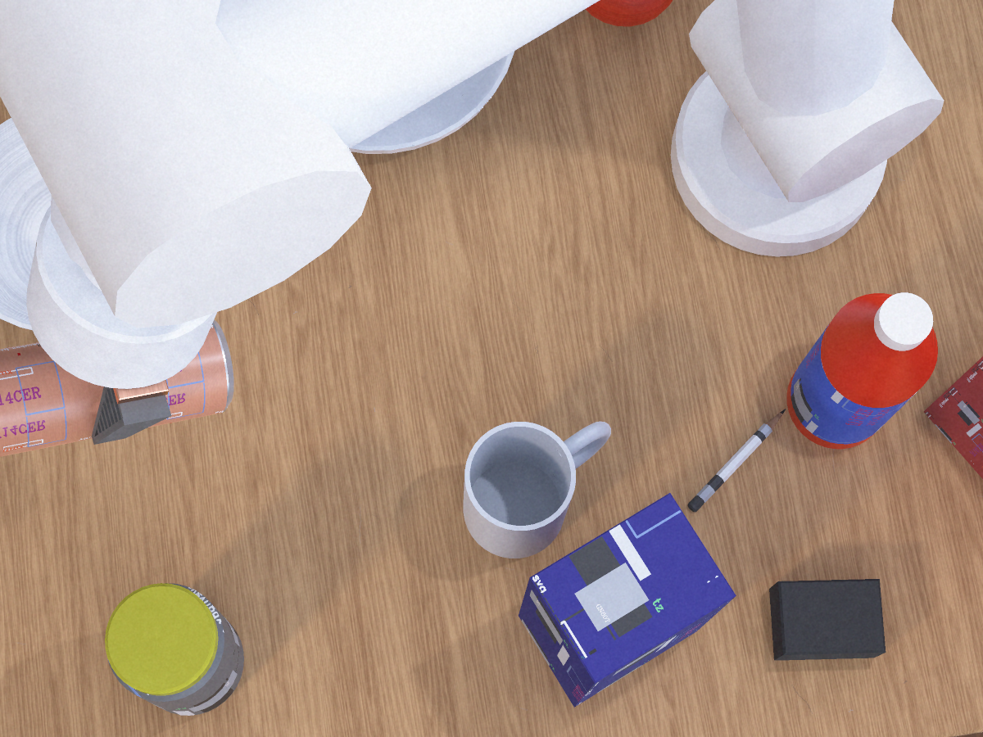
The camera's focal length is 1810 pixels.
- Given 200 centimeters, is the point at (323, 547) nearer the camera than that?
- Yes
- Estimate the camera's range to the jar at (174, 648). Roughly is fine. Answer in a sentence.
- It's roughly 100 centimeters from the lens.
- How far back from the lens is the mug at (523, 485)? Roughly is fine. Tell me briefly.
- Around 116 centimeters.
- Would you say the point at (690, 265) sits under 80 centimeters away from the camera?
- No
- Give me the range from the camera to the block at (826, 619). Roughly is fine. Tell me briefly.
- About 111 centimeters from the camera.
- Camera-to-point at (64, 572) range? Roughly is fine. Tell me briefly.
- Maybe 114 centimeters.
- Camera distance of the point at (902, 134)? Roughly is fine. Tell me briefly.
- Roughly 109 centimeters from the viewpoint.
